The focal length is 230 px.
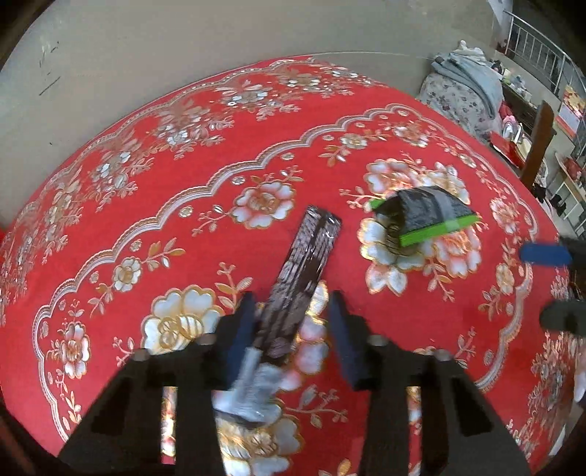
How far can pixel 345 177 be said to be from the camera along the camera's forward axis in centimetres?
17.9

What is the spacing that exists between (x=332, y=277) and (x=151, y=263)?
0.125 metres

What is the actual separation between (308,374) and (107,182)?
27.2 cm

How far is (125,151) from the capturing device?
8.55 inches

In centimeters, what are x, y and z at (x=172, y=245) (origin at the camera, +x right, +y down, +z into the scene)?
(-8.5, 0.3, 14.6)

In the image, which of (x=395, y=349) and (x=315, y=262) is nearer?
(x=395, y=349)

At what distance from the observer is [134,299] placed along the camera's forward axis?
12.4 cm

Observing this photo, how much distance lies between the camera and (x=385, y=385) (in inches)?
2.11

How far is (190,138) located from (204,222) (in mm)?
128

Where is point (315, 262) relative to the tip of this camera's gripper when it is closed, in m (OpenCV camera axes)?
(0.016, -0.022, 0.004)

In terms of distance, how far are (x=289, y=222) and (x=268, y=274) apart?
0.040 metres

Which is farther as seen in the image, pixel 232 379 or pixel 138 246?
pixel 138 246

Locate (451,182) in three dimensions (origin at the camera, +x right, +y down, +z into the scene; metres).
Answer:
(0.164, -0.060, 0.180)

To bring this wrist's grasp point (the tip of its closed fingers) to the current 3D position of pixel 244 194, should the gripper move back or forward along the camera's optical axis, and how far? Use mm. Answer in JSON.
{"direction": "forward", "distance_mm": 38}

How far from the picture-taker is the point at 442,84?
67.1 centimetres

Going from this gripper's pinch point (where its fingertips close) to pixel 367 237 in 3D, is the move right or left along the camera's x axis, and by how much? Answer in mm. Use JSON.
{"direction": "right", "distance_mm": 54}

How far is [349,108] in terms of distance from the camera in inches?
9.70

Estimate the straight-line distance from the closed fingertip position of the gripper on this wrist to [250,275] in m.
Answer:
0.028

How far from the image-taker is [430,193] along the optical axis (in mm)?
126

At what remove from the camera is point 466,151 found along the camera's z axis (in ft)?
0.702

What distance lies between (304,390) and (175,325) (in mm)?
84

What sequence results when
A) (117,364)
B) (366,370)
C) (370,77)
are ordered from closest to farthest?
(366,370) < (117,364) < (370,77)

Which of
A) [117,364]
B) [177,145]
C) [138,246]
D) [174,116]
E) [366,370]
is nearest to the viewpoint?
[366,370]

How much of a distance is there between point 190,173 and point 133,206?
63 millimetres

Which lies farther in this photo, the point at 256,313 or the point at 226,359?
the point at 256,313

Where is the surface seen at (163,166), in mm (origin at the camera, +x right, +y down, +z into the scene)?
(-128, -76, 192)

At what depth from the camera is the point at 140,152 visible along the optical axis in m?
0.210
